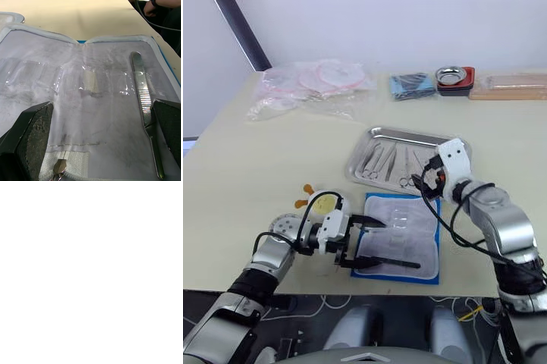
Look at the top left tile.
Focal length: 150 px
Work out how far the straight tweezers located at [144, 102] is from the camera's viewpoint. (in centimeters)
Roughly 10.5 cm.

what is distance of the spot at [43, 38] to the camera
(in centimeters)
Its depth is about 17.0 cm.

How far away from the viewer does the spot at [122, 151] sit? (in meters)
Approximately 0.080 m.

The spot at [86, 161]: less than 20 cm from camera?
yep

